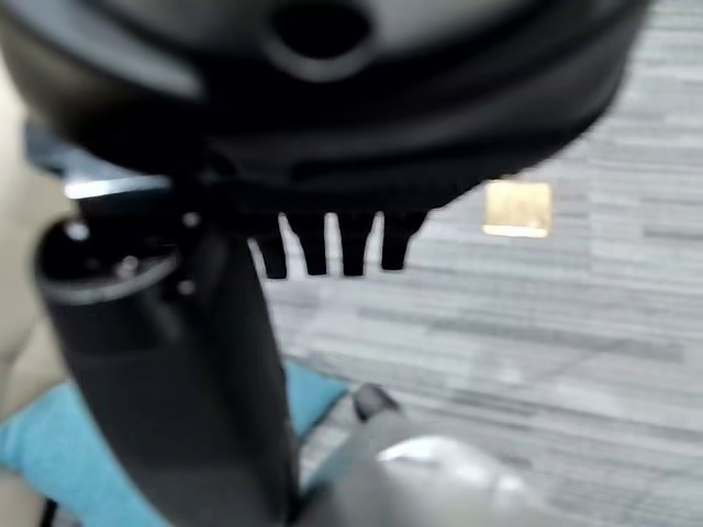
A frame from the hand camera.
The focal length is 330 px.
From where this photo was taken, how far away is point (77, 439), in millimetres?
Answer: Estimated at 484 mm.
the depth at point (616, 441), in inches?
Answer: It's roughly 19.3 in from the lens.
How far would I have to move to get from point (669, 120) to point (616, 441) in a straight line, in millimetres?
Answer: It comes to 604 mm.
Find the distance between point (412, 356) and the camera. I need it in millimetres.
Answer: 592 mm or so.
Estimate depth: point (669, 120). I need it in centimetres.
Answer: The depth is 62.8 cm.
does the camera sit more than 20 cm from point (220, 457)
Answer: no
